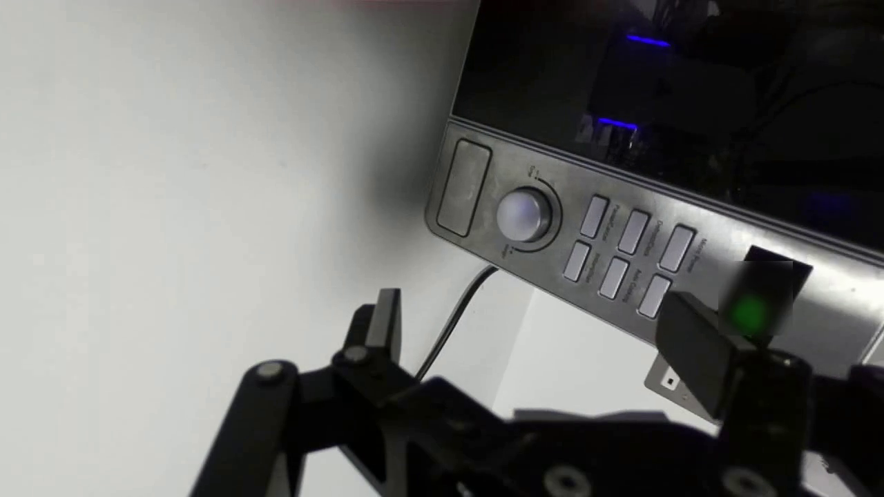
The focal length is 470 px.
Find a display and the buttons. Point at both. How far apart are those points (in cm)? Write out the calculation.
Display: pixel (770, 283), depth: about 21.2 cm
Buttons: pixel (632, 232), depth: about 24.3 cm
Difference in the image plane: about 5.4 cm
Depth difference = 24.3 - 21.2 = 3.1 cm
Straight-line distance = sqrt(difference in the image plane^2 + depth difference^2) = sqrt(5.4^2 + 3.1^2) = 6.2 cm
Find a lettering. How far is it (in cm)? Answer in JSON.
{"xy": [697, 254], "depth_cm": 22.8}
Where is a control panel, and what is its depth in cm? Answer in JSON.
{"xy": [621, 197], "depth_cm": 24.5}
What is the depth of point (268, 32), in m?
0.203
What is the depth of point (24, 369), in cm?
18.5
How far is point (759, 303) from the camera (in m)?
0.215
